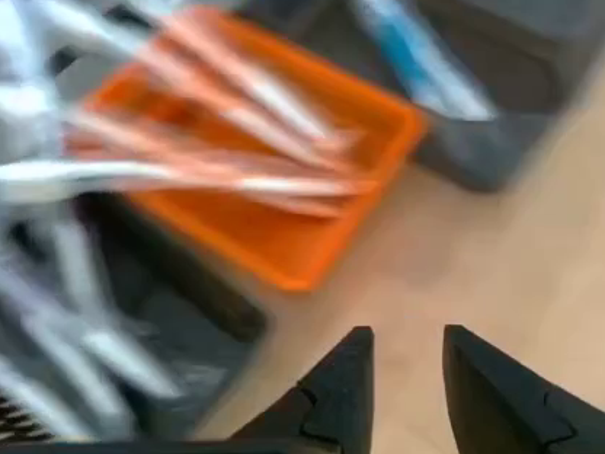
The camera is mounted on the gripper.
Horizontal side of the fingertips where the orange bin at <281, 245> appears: left
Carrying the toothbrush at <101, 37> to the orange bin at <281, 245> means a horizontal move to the right in the frame.
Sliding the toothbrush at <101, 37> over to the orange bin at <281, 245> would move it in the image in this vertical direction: down.
